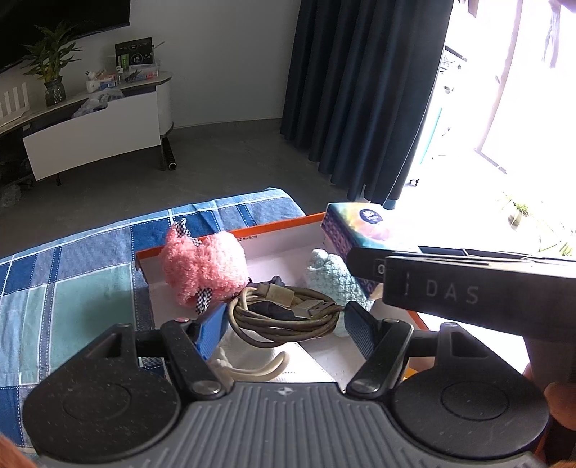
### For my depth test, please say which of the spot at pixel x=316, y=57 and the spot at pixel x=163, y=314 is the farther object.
spot at pixel x=316, y=57

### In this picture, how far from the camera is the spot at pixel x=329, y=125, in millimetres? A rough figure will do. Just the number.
1142

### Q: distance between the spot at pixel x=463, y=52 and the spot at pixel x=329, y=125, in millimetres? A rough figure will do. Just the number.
1212

